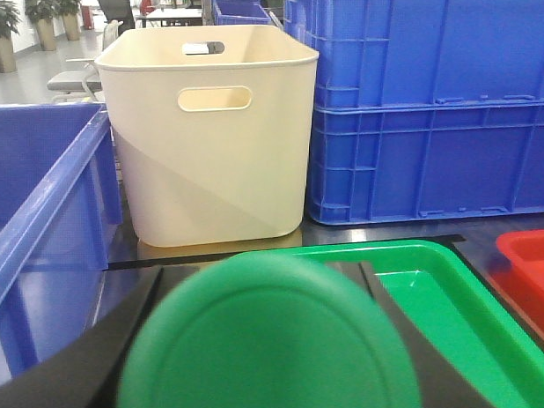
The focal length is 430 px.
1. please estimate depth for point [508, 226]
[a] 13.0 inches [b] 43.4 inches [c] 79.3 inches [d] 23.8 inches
[d]
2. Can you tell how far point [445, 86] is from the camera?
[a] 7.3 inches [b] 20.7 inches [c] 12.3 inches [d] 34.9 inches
[b]
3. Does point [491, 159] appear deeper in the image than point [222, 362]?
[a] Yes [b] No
[a]
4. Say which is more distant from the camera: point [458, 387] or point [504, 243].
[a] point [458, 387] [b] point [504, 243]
[b]
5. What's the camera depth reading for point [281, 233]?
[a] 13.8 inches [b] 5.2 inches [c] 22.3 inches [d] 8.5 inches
[c]
